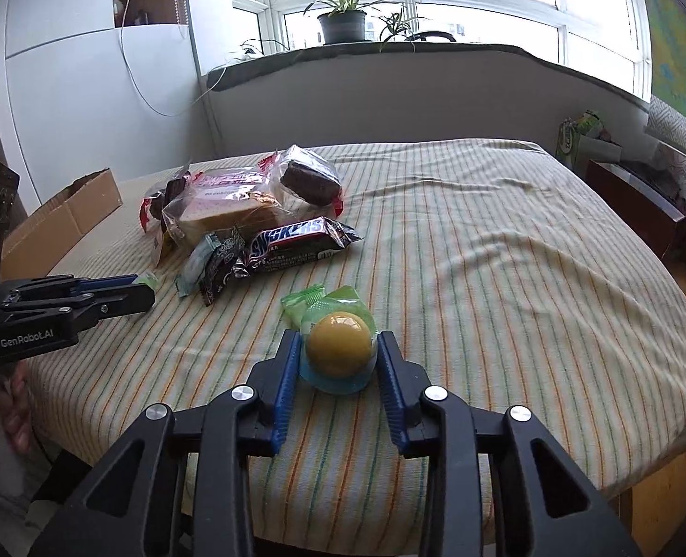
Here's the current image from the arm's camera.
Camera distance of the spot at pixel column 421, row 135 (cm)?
Approximately 70.3 cm.
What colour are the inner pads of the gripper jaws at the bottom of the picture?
The inner pads are blue.
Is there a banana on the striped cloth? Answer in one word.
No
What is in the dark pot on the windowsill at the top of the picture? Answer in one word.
Plant
